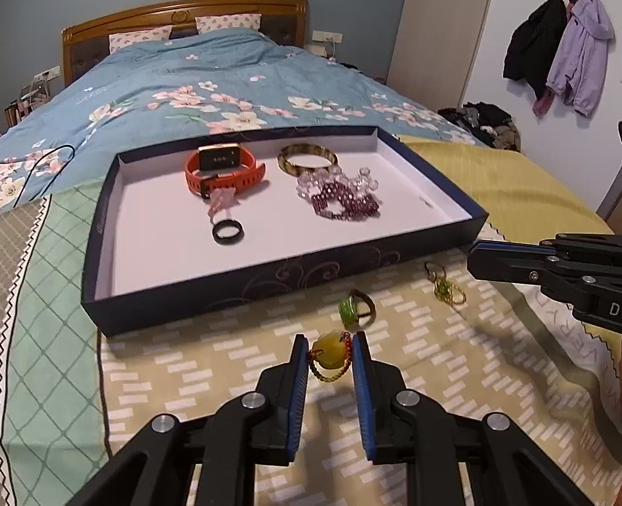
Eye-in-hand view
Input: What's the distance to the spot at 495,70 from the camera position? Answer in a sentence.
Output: The spot at 495,70 lies at roughly 136.1 cm from the camera.
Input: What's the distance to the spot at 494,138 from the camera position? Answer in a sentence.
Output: The spot at 494,138 lies at roughly 133.0 cm from the camera.
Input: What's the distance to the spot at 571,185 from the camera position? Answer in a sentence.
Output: The spot at 571,185 lies at roughly 110.9 cm from the camera.
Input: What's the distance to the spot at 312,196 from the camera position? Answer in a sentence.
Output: The spot at 312,196 lies at roughly 24.8 cm from the camera.
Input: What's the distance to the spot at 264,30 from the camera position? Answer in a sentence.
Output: The spot at 264,30 lies at roughly 165.0 cm from the camera.
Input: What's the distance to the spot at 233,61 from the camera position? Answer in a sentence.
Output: The spot at 233,61 lies at roughly 130.1 cm from the camera.
